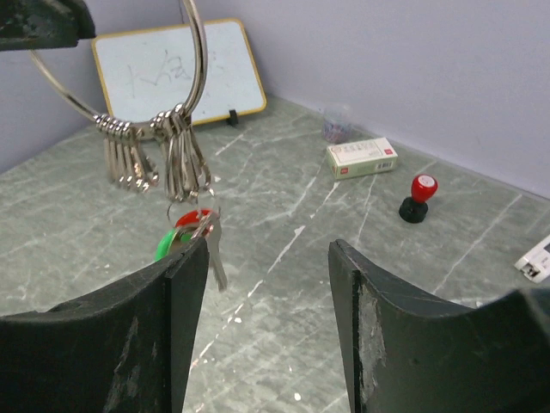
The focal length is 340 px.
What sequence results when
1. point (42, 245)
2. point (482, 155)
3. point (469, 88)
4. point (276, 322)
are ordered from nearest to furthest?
point (276, 322), point (42, 245), point (469, 88), point (482, 155)

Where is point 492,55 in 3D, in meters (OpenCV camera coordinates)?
(0.318, -0.223, 0.502)

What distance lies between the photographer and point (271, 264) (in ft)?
1.565

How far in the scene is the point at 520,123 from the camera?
1.764ft

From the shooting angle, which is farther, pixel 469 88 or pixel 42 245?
pixel 469 88

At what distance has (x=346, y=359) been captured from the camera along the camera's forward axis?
0.110 metres

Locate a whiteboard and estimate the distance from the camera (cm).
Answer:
[176, 73], 66.3 cm

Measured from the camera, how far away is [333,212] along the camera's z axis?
544 millimetres

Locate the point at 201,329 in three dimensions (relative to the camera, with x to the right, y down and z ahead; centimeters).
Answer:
(-9.8, 15.4, 41.3)

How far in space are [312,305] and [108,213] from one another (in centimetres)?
35.0

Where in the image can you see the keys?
(193, 229)

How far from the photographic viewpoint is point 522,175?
23.05 inches

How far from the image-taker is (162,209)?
0.542 meters

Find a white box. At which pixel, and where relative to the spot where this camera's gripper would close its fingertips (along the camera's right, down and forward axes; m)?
(361, 157), offset (0.140, -0.096, 0.429)

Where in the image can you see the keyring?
[185,52]

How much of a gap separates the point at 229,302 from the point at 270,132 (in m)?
0.364

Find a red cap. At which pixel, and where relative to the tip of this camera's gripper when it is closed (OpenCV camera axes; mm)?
(417, 198), offset (205, -25, 353)

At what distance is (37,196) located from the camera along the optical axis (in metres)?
0.558

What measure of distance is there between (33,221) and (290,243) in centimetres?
40.4

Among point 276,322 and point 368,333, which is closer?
point 368,333

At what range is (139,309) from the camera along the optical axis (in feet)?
0.256

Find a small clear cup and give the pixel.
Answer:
[338,125]

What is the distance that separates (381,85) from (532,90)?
0.775 feet
